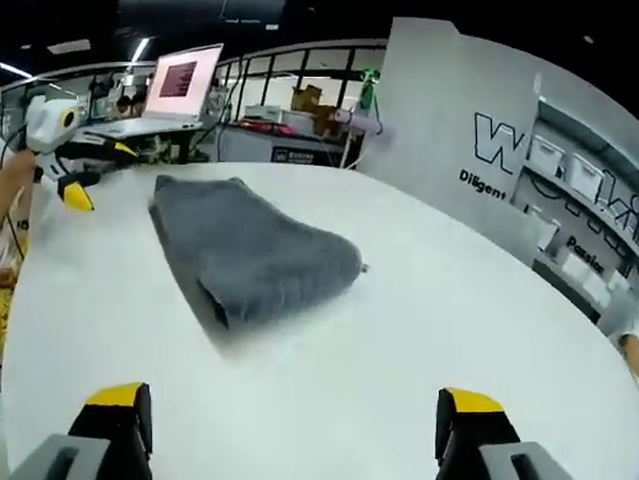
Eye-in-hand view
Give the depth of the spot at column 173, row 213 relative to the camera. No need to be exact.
34 centimetres.
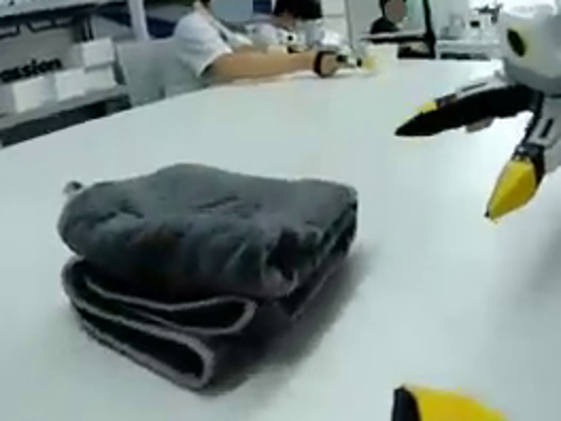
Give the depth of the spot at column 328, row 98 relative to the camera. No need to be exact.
110 centimetres.
